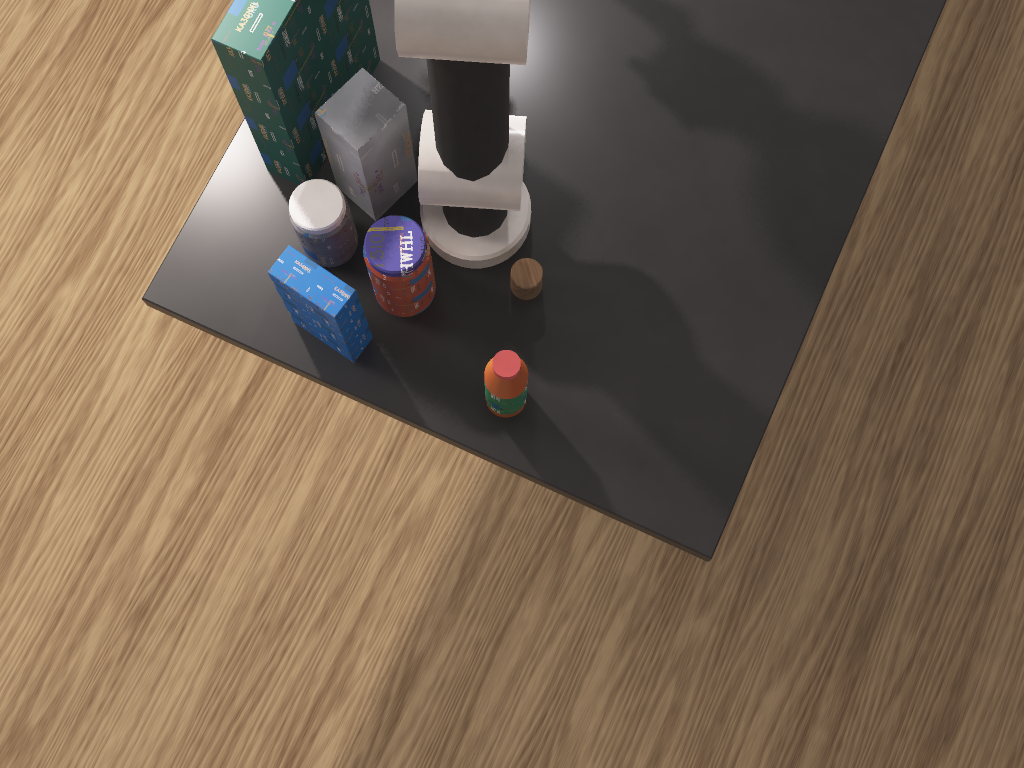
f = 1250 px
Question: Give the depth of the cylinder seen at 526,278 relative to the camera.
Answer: The camera is separated from the cylinder seen at 526,278 by 145cm.

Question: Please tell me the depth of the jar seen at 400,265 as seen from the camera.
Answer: Relative to the camera, the jar seen at 400,265 sits at a depth of 134cm.

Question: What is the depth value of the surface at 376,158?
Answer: The estimated depth of the surface at 376,158 from the camera is 138cm.

